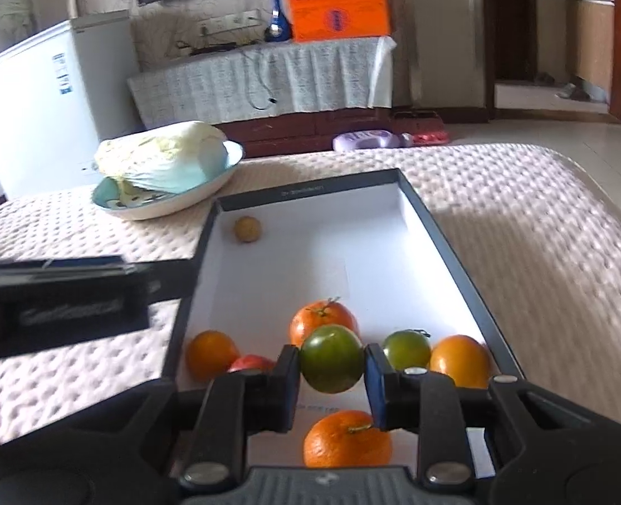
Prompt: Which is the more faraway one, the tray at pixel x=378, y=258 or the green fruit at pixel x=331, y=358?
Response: It's the tray.

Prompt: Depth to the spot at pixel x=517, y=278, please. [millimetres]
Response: Close to 277 millimetres.

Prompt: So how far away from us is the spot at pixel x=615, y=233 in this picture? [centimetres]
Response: It's 30 centimetres away.

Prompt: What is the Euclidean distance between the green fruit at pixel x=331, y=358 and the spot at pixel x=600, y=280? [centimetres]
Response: approx 25 centimetres

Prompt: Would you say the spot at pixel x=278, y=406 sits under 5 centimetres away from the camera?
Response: no

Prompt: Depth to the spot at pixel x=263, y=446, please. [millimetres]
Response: It's about 198 millimetres away.

